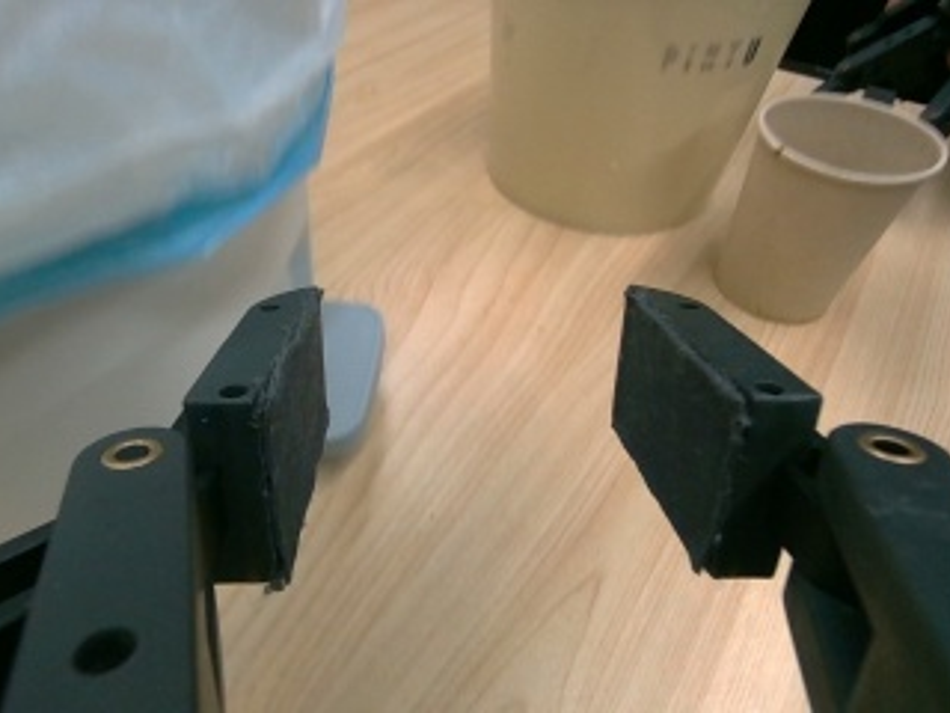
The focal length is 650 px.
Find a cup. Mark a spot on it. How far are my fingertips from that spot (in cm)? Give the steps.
Where the fingertips would meet: at (488, 368), depth ≈ 11.2 cm
Cup: at (808, 245), depth ≈ 27.1 cm
Ahead = object depth - fingertip depth = 27.1 - 11.2 = 15.9 cm
Right of the fingertips ≈ 15.0 cm
Down from the fingertips ≈ -4.9 cm
Distance = √(ahead² + right² + down²) = √(15.9² + 15.0² + (-4.9)²) = 22.4 cm
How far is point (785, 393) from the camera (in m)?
0.075
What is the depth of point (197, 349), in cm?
16.5
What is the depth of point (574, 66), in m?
0.295
